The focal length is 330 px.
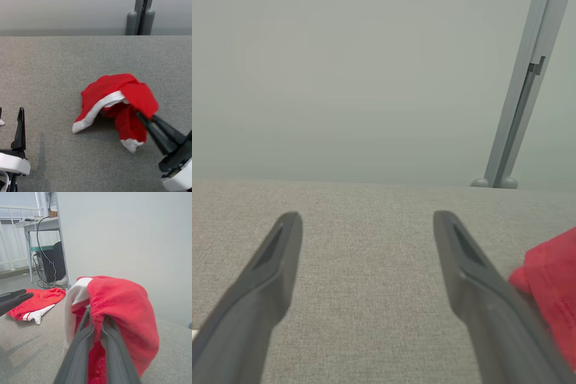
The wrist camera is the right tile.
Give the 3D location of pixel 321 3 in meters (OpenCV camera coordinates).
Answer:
(-0.107, -0.323, 0.565)

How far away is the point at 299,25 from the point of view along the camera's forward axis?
57.9 cm

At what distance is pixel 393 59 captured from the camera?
621 mm

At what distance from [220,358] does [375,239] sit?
255 millimetres

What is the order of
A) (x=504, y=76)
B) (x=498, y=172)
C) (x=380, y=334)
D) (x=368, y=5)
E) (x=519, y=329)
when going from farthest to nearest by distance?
(x=498, y=172), (x=504, y=76), (x=368, y=5), (x=380, y=334), (x=519, y=329)

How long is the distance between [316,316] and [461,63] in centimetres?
56.1

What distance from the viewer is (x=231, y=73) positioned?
604mm

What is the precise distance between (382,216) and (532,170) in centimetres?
54.9

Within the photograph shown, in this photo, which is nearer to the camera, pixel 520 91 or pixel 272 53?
pixel 272 53

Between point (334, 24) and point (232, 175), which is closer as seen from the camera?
point (334, 24)

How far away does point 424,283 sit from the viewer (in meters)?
0.265

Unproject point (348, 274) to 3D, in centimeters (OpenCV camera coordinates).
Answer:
(-2.8, 6.6, 26.7)

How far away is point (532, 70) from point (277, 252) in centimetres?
71.3

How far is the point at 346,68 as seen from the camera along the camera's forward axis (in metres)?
0.620

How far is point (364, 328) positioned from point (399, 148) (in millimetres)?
519

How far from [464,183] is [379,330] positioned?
0.582 meters

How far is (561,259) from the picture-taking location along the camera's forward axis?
22.4 cm

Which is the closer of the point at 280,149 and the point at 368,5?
the point at 368,5

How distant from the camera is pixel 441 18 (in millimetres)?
595

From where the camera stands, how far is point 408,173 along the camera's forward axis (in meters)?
0.737

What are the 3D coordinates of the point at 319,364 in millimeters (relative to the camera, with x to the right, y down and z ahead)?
(-39, 105, 199)

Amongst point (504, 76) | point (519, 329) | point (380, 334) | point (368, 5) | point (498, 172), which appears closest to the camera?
point (519, 329)

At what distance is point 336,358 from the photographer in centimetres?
20.3
